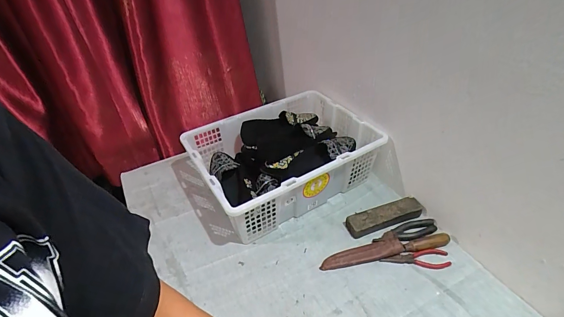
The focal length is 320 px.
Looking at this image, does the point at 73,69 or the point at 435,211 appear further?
the point at 73,69

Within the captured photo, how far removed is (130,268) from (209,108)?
1101mm

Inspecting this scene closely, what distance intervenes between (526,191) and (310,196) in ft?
1.50

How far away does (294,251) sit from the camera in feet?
2.58

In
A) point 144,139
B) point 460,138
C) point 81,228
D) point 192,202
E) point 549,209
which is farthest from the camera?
point 144,139

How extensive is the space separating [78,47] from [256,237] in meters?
0.88

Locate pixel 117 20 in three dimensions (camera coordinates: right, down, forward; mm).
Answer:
(-554, -466, 1073)

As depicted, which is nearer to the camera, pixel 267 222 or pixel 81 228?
pixel 81 228

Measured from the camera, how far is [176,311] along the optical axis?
13.03 inches

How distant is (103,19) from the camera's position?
1.09 metres

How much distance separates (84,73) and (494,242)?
4.202ft

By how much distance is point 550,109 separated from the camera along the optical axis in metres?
0.52

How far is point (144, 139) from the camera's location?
1253 mm

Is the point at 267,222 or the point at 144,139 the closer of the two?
the point at 267,222

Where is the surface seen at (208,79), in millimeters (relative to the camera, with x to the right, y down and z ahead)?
(-300, -323, 1301)

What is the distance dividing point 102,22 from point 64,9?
0.11m

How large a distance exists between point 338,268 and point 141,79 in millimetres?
941

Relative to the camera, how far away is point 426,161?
0.81 metres

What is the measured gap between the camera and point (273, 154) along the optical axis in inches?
37.00

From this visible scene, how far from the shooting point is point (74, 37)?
104.7 centimetres

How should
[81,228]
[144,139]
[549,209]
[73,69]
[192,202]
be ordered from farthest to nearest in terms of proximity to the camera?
1. [144,139]
2. [73,69]
3. [192,202]
4. [549,209]
5. [81,228]

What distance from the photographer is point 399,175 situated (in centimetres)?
89.4

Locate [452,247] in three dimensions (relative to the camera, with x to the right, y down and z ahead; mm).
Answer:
(411, 215, 763)
